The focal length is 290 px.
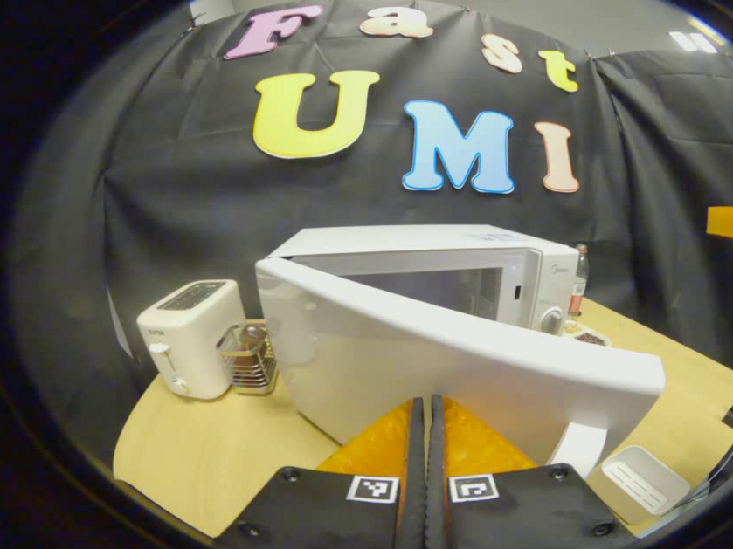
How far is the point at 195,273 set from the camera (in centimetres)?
66.9

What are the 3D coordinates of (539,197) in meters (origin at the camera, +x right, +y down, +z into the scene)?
(0.563, -0.298, 0.766)

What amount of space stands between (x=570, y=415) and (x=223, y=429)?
46.3 centimetres

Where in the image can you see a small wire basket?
(249,357)

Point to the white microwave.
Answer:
(468,246)

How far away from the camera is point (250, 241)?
26.97 inches

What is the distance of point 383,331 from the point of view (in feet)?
0.531

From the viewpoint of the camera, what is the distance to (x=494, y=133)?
705 millimetres

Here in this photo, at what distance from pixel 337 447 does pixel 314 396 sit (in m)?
0.123

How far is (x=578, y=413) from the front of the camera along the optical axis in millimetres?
84

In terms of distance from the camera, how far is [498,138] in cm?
71.0

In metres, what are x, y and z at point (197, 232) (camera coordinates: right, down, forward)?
(-0.463, -0.122, 0.644)

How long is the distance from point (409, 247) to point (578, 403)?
0.271 m

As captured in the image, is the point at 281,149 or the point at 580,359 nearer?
the point at 580,359

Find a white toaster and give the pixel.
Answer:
(184, 338)

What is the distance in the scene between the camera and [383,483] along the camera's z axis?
65 millimetres

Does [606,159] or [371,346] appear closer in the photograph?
[371,346]

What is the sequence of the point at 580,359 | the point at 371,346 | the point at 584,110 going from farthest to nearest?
1. the point at 584,110
2. the point at 371,346
3. the point at 580,359

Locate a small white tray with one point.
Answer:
[642, 486]

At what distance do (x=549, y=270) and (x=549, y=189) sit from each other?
654 millimetres

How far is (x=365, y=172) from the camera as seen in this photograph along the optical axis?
27.42 inches
